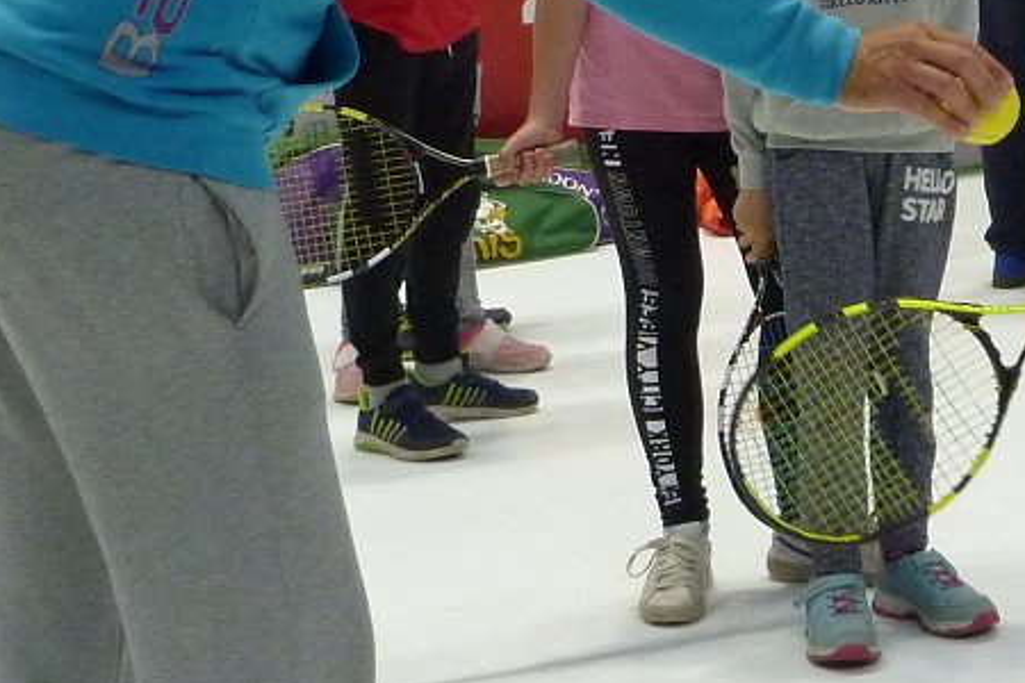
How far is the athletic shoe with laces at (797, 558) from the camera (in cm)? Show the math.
Endpoints: (766, 558), (882, 569)
Physical span ≈ 20.9 cm
Apparent span = √((882 − 766)² + (569 − 558)²) = 117 px
Focal length ≈ 2620 px
Distance from the camera = focal length × physical span / apparent span = 2620 × 20.9 / 117 = 468.0 cm
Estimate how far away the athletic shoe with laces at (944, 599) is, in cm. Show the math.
Endpoints: (879, 572), (1000, 617)
Physical span ≈ 21.8 cm
Apparent span = √((1000 − 879)² + (617 − 572)²) = 129 px
Distance from the camera = focal length × physical span / apparent span = 2620 × 21.8 / 129 = 442.8 cm
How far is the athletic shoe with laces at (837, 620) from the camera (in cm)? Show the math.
Endpoints: (841, 573), (841, 669)
Physical span ≈ 15.8 cm
Apparent span = 669 − 573 = 96 px
Distance from the camera = focal length × physical span / apparent span = 2620 × 15.8 / 96 = 431.2 cm
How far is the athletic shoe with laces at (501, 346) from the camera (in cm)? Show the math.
Endpoints: (463, 329), (547, 370)
Physical span ≈ 22.5 cm
Apparent span = √((547 − 463)² + (370 − 329)²) = 93 px
Distance from the camera = focal length × physical span / apparent span = 2620 × 22.5 / 93 = 633.9 cm
